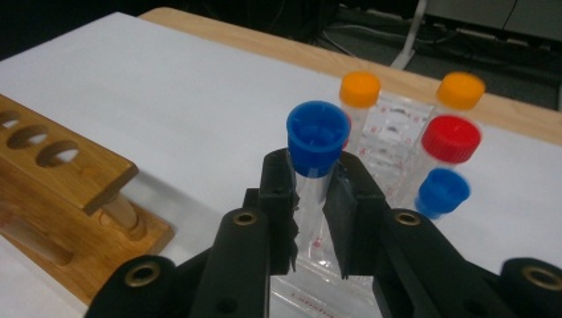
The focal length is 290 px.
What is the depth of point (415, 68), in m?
1.566
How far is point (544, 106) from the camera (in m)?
1.334
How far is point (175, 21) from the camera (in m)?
0.534
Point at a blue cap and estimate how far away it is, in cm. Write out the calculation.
Position in the image: (317, 121)
Edges: (318, 101), (318, 176)
Size in pixels = 176 − 101 = 75 px
Real size ≈ 2.0 cm
Depth = focal length × real size ÷ size in pixels = 290 × 2.0 ÷ 75 = 7.7 cm
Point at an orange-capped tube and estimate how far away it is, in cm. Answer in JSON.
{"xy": [359, 89], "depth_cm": 15.1}
